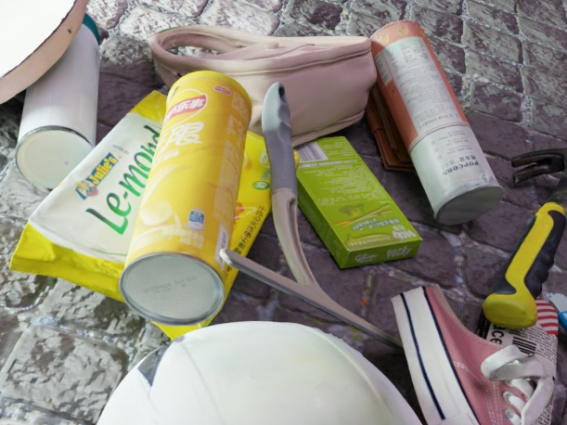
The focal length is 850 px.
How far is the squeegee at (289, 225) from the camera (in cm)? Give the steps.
Edges: (273, 83), (393, 347)
Physical span parallel to the image plane: about 23.3 cm
Span in the image = sqrt((393 - 273)^2 + (347 - 83)^2) = 290 px
Distance = focal length * physical span / span in the image = 850 * 23.3 / 290 = 68.3 cm
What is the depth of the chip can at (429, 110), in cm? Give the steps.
Edges: (380, 28), (475, 219)
Physical span parallel to the image plane: about 21.8 cm
Span in the image = sqrt((475 - 380)^2 + (219 - 28)^2) = 213 px
Distance = focal length * physical span / span in the image = 850 * 21.8 / 213 = 87.0 cm
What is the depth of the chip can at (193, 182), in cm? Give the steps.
Edges: (226, 74), (161, 323)
Physical span parallel to the image plane: about 19.0 cm
Span in the image = sqrt((226 - 161)^2 + (323 - 74)^2) = 257 px
Distance = focal length * physical span / span in the image = 850 * 19.0 / 257 = 62.8 cm
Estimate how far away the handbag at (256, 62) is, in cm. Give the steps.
Edges: (152, 59), (376, 75)
Physical span parallel to the image plane: about 23.6 cm
Span in the image = sqrt((376 - 152)^2 + (75 - 59)^2) = 225 px
Distance = focal length * physical span / span in the image = 850 * 23.6 / 225 = 89.2 cm
